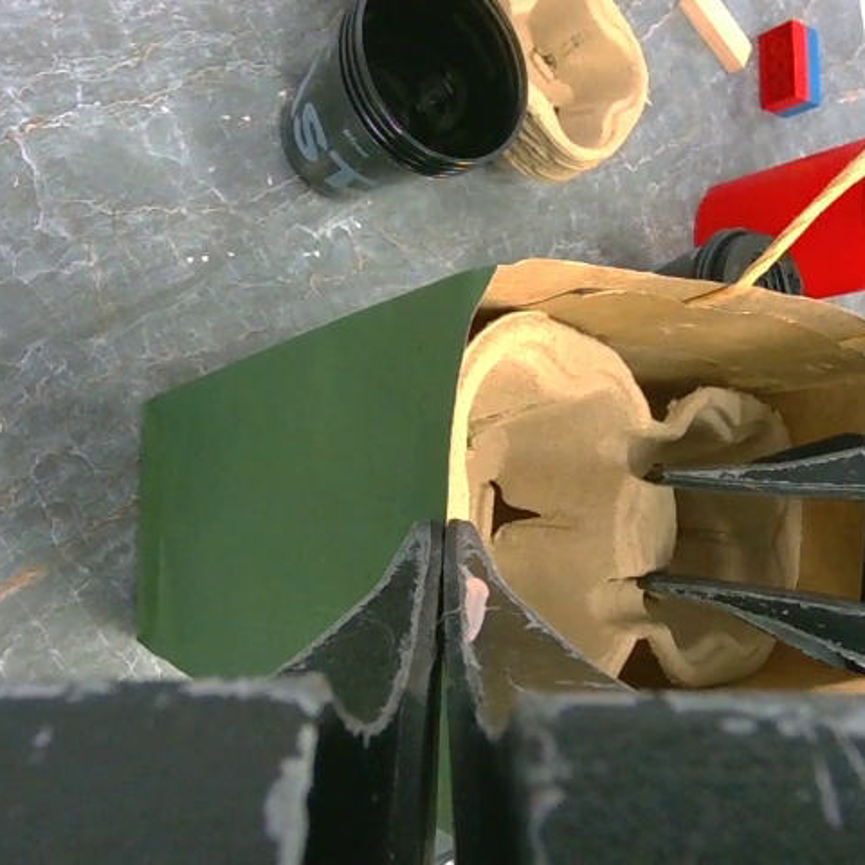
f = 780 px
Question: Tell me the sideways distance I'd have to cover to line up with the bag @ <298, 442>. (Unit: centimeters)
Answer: 3.8 to the left

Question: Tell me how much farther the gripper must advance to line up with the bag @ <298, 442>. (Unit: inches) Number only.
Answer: 1.9

